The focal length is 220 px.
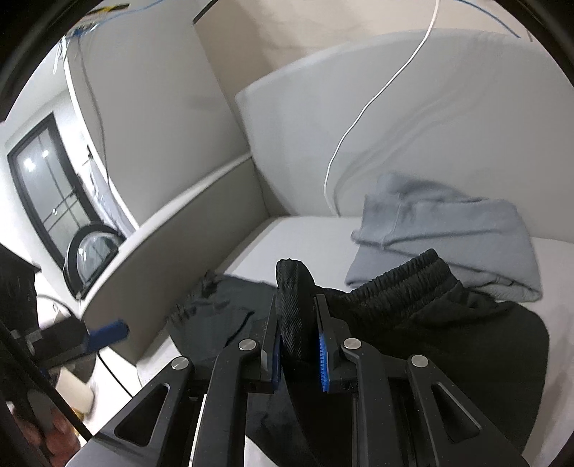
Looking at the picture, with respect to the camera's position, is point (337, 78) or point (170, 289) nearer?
point (337, 78)

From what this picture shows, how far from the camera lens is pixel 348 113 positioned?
394 mm

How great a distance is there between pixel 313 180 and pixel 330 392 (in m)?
0.529

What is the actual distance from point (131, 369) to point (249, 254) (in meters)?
0.445

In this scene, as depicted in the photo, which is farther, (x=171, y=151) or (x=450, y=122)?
(x=171, y=151)

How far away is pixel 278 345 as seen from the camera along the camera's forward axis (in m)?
0.082

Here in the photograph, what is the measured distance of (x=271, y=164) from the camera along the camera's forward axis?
0.594 m

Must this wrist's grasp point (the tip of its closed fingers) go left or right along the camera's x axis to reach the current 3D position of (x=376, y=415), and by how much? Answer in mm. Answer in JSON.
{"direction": "right", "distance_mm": 22}

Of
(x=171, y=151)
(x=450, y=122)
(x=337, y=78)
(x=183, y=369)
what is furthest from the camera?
(x=171, y=151)

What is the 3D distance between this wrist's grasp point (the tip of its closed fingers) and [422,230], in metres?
0.306

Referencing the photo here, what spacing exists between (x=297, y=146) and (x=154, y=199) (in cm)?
47.3

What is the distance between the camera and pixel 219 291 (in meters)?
0.448

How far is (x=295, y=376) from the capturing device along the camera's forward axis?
8.4 cm

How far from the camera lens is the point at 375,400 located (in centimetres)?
4.8

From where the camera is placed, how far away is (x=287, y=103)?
17.95 inches

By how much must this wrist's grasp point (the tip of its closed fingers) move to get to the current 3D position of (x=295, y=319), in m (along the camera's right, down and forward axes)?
(0.001, -0.003, -0.035)

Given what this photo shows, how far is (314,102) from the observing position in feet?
1.380

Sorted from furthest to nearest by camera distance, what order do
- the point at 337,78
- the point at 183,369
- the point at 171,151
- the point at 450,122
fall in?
the point at 171,151
the point at 337,78
the point at 450,122
the point at 183,369

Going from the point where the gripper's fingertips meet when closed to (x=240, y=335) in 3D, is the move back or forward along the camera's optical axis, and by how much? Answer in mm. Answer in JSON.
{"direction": "forward", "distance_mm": 204}

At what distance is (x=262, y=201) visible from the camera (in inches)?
26.78

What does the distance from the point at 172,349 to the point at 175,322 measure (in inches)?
2.51

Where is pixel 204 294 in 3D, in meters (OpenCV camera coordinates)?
(-0.190, 0.109, 0.448)

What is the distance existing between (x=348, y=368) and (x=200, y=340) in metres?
0.363

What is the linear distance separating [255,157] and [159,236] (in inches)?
13.82

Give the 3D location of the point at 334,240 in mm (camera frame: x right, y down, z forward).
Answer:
(97, -11, 485)

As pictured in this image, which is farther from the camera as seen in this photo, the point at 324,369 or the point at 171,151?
the point at 171,151

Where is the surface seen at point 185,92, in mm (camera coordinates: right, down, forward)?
(-393, -563, 599)
